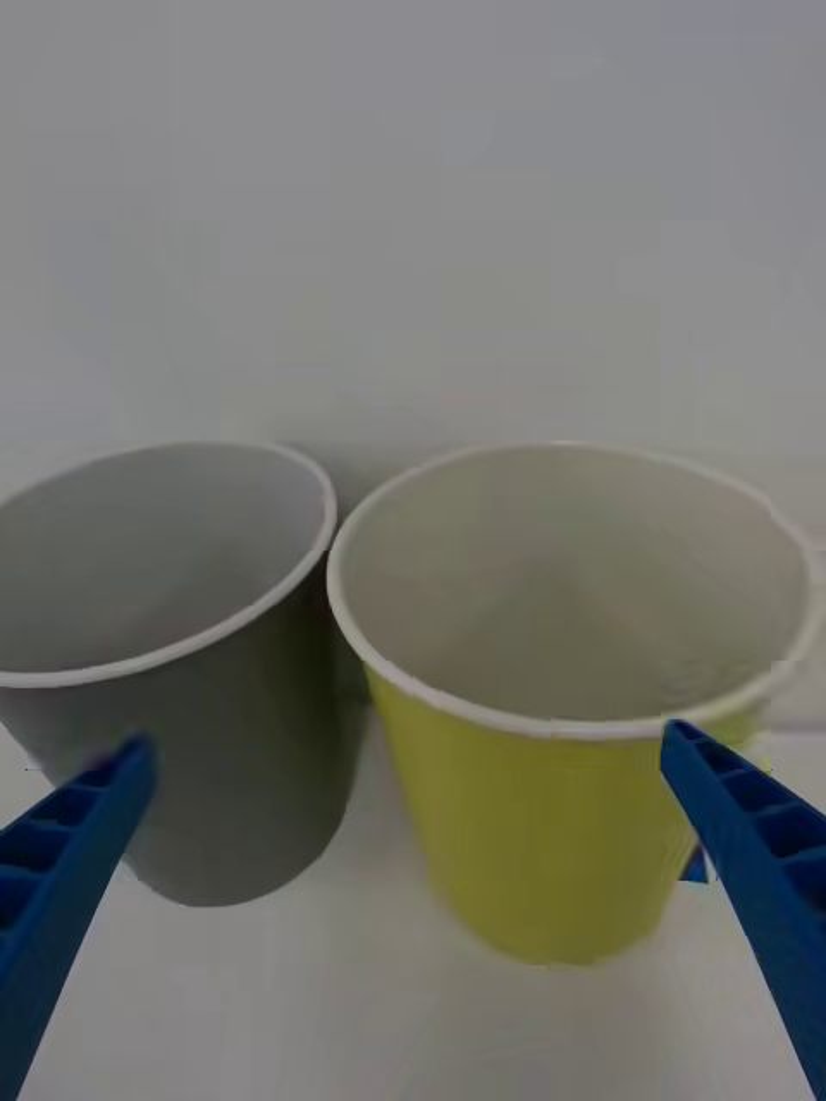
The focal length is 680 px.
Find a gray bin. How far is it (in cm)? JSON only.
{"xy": [209, 773], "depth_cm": 32.5}
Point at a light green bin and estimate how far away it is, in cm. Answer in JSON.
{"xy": [534, 842], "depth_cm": 27.8}
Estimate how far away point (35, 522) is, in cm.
39.3
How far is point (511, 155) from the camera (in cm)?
31.5
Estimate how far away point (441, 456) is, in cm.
40.7
